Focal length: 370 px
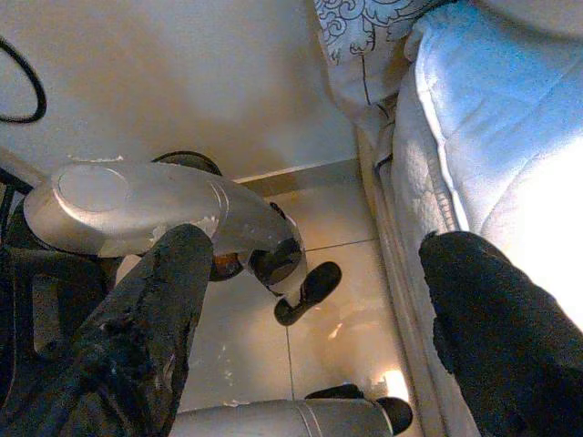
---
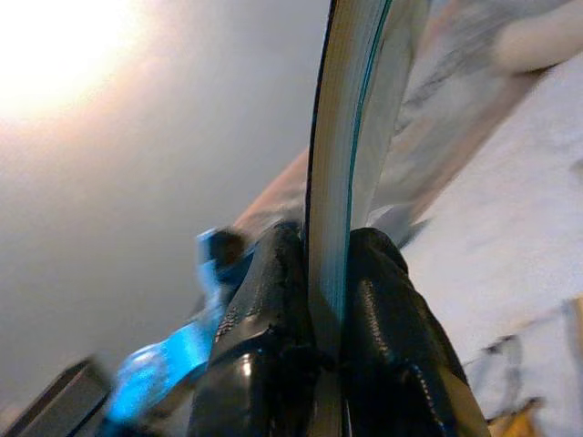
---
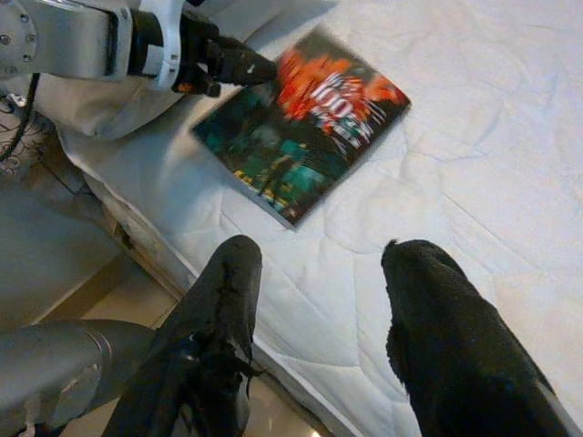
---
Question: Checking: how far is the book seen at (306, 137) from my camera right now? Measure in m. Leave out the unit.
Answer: 0.377

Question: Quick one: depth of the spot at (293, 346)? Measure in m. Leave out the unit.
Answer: 0.337

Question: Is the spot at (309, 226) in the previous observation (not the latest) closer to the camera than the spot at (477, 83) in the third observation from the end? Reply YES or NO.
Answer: YES

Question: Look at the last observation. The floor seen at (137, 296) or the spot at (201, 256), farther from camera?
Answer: floor seen at (137, 296)

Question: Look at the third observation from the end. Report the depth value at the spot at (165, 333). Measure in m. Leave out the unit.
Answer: 0.066

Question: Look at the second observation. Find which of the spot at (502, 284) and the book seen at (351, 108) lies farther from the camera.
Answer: spot at (502, 284)

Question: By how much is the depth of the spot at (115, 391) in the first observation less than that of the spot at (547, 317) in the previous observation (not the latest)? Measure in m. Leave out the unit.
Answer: 0.350

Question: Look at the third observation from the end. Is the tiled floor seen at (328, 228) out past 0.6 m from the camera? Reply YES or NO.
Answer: YES

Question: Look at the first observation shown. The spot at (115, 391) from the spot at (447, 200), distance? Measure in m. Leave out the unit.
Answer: 0.304

